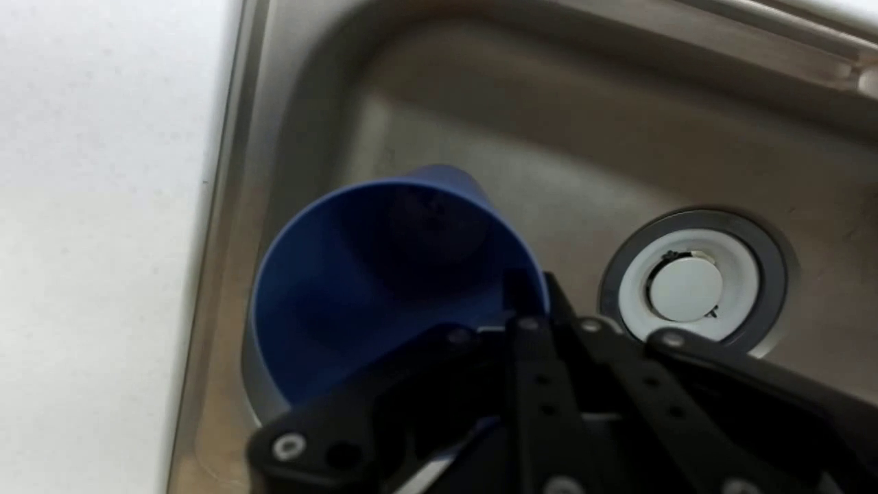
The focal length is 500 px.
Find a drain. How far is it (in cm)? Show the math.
Pixel: (686, 289)
Edge pixels: (608, 268), (786, 285)
Apparent size = sqrt((786 - 608)**2 + (285 - 268)**2) = 179 px
Actual size ~ 18.8 cm
Depth = focal length * actual size / apparent size = 500 * 18.8 / 179 = 52.5 cm
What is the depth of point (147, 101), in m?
0.27
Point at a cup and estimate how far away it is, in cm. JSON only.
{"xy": [330, 281], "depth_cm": 19.7}
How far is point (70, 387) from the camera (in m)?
0.34
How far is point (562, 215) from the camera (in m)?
0.49
